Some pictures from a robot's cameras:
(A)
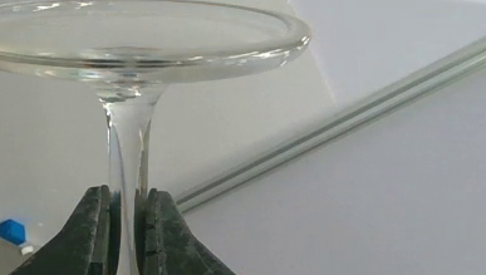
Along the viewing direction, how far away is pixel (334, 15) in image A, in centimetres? 78.4 centimeters
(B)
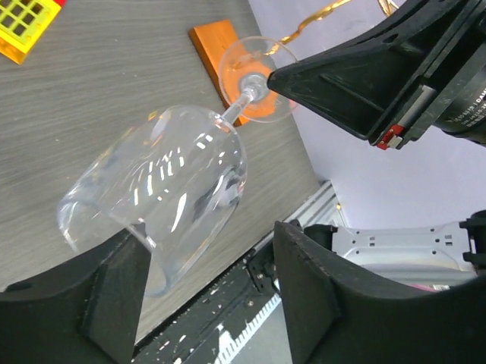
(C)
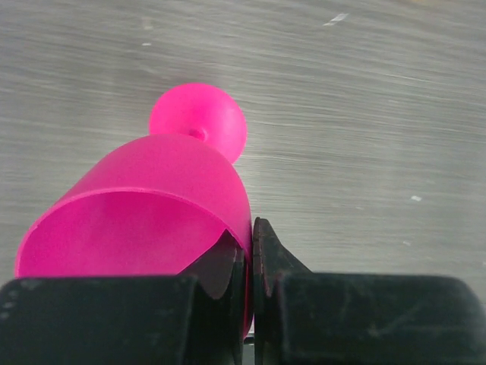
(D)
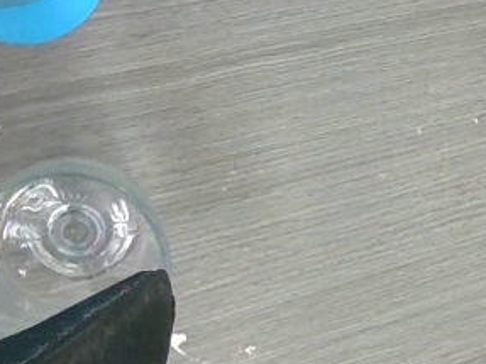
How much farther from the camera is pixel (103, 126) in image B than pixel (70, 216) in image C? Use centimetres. 34.4 centimeters
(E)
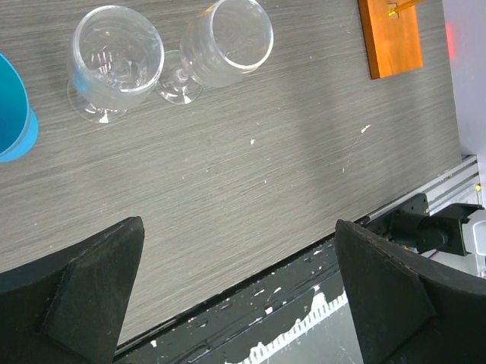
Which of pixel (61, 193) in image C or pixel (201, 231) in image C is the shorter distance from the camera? pixel (201, 231) in image C
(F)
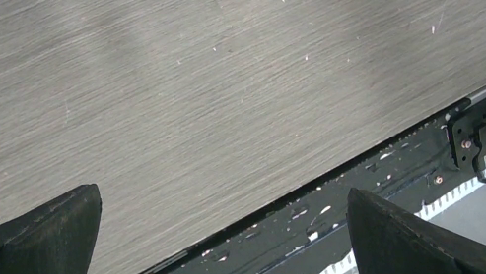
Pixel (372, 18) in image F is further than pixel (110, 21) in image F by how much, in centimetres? 9.4 centimeters
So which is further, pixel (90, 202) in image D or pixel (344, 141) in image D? pixel (344, 141) in image D
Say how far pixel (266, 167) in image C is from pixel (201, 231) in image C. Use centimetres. 20.6 centimeters
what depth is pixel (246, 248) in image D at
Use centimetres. 37.9 centimeters
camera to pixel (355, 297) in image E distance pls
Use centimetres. 12.2 centimeters
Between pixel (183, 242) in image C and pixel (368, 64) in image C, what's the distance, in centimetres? 30.1 centimeters
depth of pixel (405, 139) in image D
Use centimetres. 38.7 centimeters
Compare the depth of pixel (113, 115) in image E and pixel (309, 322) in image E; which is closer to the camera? pixel (113, 115) in image E
